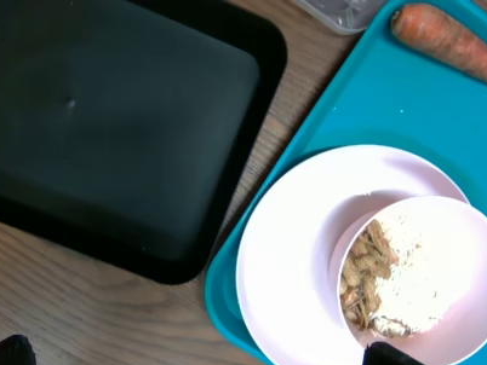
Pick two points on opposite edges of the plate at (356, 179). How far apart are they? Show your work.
Real size ~ 17.8 cm
Opposite edges: (272, 360), (393, 148)
Apparent size = sqrt((393 - 272)**2 + (360 - 148)**2) = 244 px
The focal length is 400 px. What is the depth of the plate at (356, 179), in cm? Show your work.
Depth = focal length * real size / apparent size = 400 * 17.8 / 244 = 29.2 cm
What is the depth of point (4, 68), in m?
0.28
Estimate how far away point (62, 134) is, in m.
0.29
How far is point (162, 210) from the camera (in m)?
0.30
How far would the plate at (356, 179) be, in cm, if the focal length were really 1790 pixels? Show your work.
Depth = focal length * real size / apparent size = 1790 * 17.8 / 244 = 130.6 cm
